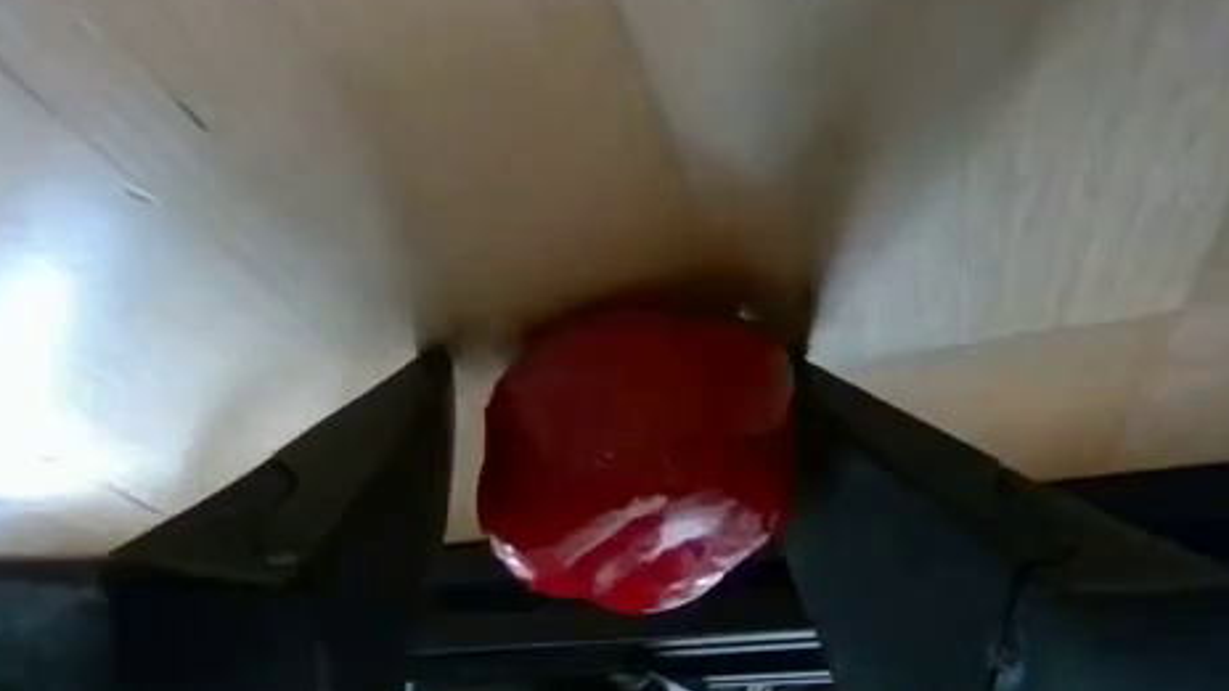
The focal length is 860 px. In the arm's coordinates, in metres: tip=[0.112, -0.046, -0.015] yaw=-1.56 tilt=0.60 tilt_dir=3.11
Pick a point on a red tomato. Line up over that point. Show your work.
Red tomato: at (634, 480)
Spot straight below the gripper: (619, 386)
Offset right in the image ≈ 0.000 m
Offset up in the image ≈ 0.016 m, after correcting for the viewing angle (in raw pixels, the point is below the landing spot)
Image right, in the arm's axes = (cos(yaw), sin(yaw)) = (cos(-1.56), sin(-1.56)) = (0.011, -1.000)
Image up, in the arm's axes = (-sin(yaw), cos(yaw)) = (1.000, 0.011)
Move = offset right * image right + offset up * image up = 0.000 * (0.011, -1.000) + 0.016 * (1.000, 0.011) = (0.016, 0.000) m
Target = tip + move = (0.112, -0.046) + (0.016, 0.000) = (0.128, -0.046) m
Length of the move = sqrt(0.016^2 + 0.000^2) = 0.016 m
Lined up to begin with (within 0.02 m)? 0.016 < 0.02, so yes
